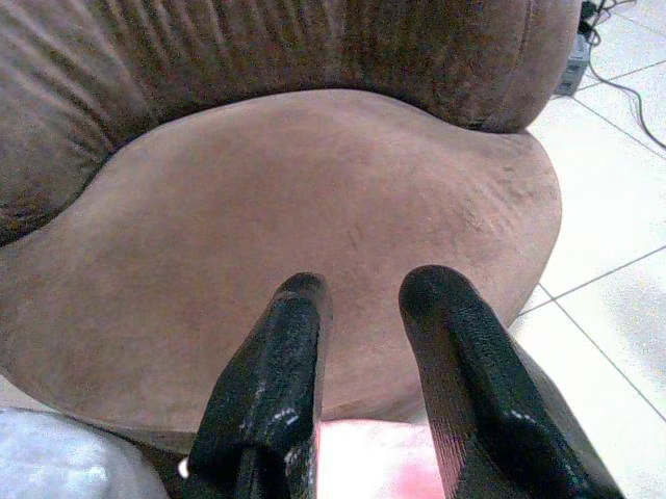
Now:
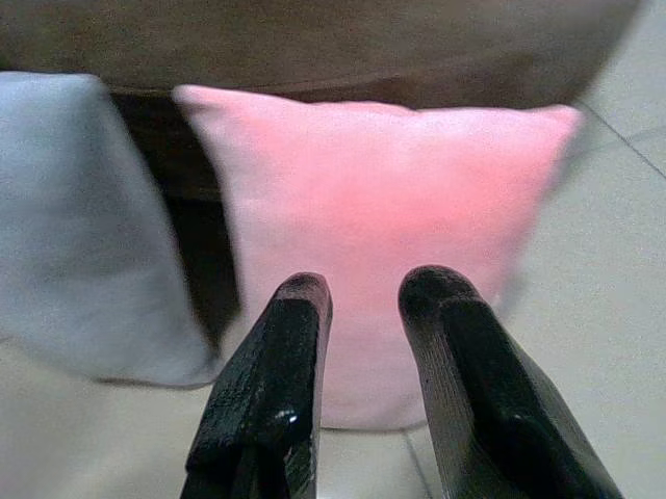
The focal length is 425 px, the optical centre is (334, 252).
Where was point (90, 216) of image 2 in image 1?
out of view
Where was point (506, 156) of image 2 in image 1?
hidden
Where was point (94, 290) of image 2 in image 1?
out of view
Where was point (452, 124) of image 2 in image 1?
[403, 441]
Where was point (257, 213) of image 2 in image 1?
out of view
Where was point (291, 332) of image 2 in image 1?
on the gripper
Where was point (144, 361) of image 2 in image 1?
out of view
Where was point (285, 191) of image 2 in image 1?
out of view
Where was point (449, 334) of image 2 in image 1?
on the gripper
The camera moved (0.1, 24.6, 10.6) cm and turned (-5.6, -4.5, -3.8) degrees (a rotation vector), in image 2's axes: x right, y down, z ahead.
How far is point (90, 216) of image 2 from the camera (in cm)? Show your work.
Same point in image 1: out of view, so can't triangulate
Depth by eye ≈ 34.6 cm
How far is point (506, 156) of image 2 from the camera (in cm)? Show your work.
Same point in image 1: hidden, so can't triangulate
Depth by eye ≈ 30.8 cm
